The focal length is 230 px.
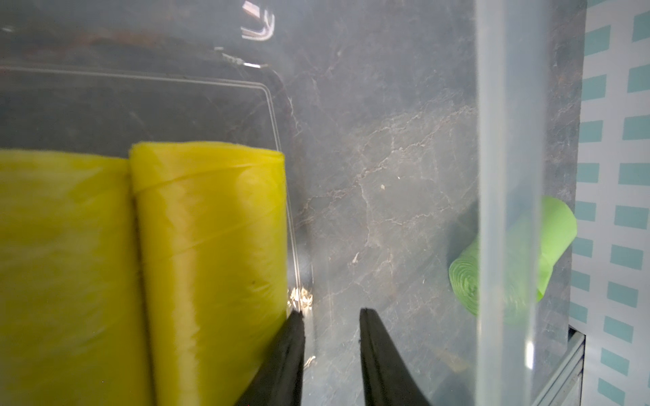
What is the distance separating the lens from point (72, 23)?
7.9 cm

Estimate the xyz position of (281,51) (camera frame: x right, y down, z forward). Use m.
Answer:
(-0.023, -0.067, 0.112)

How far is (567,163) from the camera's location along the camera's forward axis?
298 millimetres

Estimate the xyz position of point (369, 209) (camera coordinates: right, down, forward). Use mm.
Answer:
(27, 8, 149)

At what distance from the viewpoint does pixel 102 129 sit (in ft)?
0.281

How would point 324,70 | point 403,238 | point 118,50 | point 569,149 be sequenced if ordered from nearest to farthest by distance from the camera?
point 118,50
point 324,70
point 403,238
point 569,149

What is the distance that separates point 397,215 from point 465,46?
0.135 meters

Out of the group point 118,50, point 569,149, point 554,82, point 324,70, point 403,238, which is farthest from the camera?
point 569,149

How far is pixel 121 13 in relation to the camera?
0.085 meters

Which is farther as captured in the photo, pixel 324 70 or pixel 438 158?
pixel 438 158

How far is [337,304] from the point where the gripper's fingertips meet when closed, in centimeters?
5.2

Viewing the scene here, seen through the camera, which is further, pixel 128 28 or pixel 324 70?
pixel 324 70

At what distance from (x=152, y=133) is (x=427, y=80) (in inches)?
6.54

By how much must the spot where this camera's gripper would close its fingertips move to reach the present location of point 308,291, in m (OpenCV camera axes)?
(-0.012, 0.002, 0.039)

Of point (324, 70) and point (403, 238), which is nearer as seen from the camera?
point (324, 70)

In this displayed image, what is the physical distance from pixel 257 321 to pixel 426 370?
0.636 feet

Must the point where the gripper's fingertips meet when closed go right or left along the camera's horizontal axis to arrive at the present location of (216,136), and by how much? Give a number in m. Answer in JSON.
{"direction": "left", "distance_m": 0.051}

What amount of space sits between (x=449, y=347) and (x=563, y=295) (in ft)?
0.891

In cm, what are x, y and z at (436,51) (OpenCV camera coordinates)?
(7.7, -9.7, 16.2)

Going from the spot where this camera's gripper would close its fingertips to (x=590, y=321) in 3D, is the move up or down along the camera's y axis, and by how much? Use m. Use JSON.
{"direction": "down", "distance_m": 0.153}

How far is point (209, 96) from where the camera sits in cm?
10.1

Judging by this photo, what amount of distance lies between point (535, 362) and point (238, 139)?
1.488ft

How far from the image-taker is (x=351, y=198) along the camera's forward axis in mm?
141

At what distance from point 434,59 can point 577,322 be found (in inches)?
21.63

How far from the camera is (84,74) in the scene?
0.082 metres

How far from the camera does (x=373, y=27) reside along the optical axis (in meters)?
0.135

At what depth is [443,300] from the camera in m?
0.198
